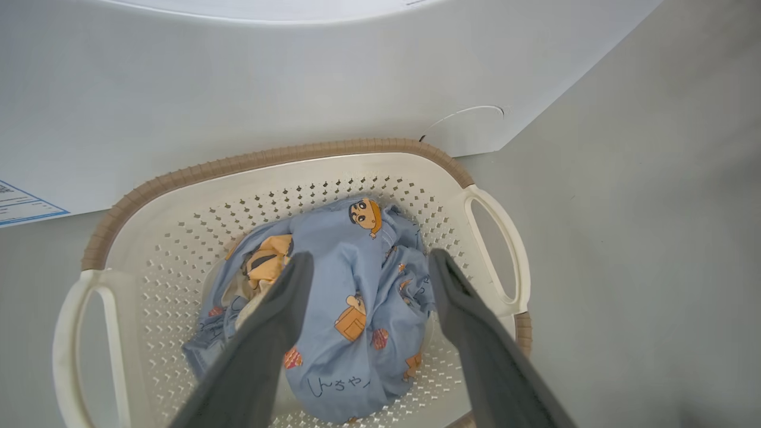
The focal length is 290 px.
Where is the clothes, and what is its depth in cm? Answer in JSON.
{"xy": [356, 310], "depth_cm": 23.9}
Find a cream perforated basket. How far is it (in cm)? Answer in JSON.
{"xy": [178, 195], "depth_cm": 20.1}
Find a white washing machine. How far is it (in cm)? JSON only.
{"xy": [237, 88], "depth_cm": 17.9}
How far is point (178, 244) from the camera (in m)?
0.229
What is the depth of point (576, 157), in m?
0.497
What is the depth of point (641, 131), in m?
0.575
